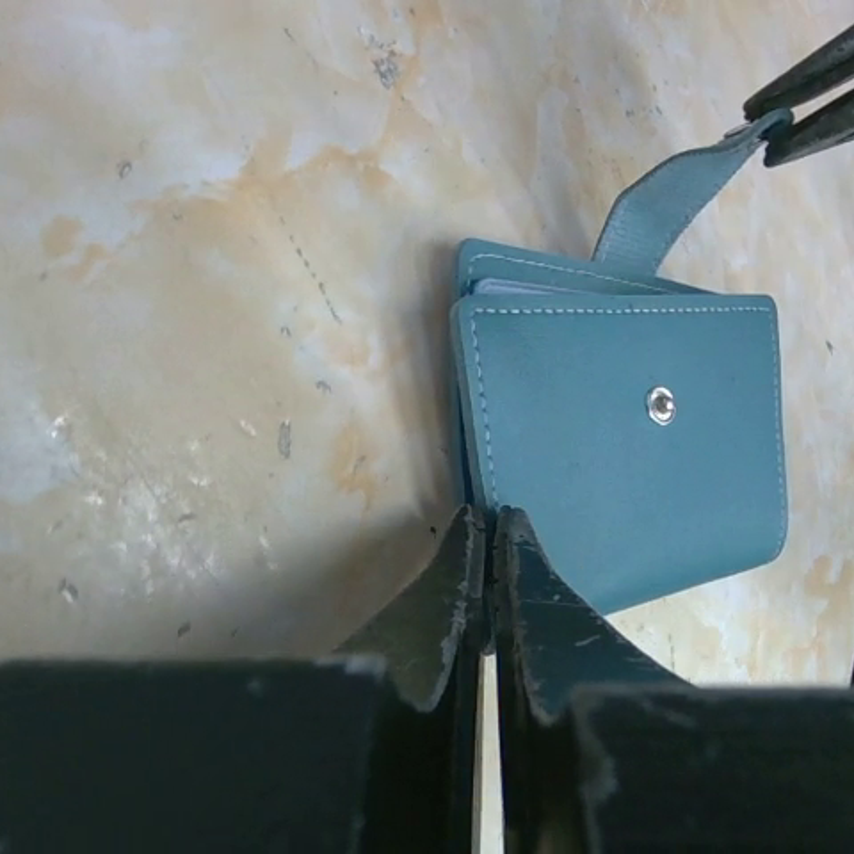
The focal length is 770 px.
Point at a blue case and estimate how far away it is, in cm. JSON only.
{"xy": [652, 499], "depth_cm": 17.6}
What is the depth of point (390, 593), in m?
0.14
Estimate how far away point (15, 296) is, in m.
0.10
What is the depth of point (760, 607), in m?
0.25
